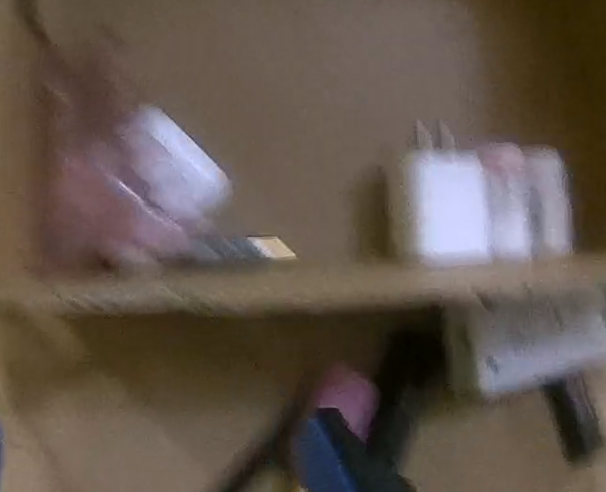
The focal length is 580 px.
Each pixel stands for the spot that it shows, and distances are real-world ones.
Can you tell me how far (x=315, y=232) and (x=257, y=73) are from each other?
69 mm

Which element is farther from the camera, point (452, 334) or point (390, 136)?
point (390, 136)

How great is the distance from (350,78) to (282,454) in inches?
6.19

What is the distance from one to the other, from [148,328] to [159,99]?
0.090 m

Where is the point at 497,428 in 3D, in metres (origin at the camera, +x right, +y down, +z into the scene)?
(0.088, 0.077, 0.236)

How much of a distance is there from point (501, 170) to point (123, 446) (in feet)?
0.628

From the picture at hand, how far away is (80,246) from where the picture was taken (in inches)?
6.79

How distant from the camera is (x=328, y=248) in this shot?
238 millimetres

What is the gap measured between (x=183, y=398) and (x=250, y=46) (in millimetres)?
143

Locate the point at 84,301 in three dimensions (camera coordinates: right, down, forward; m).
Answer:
(-0.046, 0.012, 0.116)

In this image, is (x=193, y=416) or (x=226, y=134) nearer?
(x=193, y=416)

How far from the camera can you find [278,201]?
0.762 ft

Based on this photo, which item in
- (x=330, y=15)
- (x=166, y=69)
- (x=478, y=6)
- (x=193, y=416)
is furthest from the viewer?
(x=478, y=6)

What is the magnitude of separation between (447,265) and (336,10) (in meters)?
0.121

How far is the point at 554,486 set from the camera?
237 mm

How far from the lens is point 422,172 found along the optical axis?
0.755ft

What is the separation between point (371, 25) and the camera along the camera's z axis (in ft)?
0.830

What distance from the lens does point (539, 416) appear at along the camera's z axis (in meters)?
0.245

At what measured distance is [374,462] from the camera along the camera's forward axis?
0.322 ft

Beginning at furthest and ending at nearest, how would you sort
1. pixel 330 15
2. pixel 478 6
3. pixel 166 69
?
pixel 478 6 > pixel 330 15 > pixel 166 69

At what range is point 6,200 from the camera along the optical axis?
0.370 ft

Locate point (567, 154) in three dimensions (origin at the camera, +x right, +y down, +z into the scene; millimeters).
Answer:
(147, -49, 292)

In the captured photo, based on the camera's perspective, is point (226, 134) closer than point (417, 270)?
No
